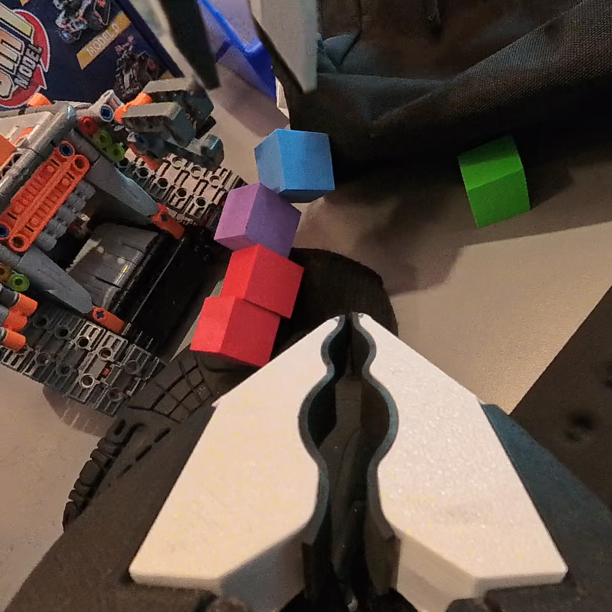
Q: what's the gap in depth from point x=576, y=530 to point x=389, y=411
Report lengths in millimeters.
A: 30 mm.
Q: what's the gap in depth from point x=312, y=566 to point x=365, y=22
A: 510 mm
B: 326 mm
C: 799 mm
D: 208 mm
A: D: 208 mm
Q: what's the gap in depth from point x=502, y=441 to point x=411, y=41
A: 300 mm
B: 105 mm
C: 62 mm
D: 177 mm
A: D: 177 mm
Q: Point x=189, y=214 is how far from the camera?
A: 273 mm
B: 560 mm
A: A: 273 mm
